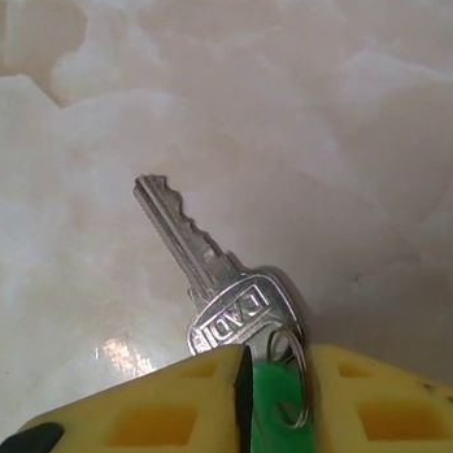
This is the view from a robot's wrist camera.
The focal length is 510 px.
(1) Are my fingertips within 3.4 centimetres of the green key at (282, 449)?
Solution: yes
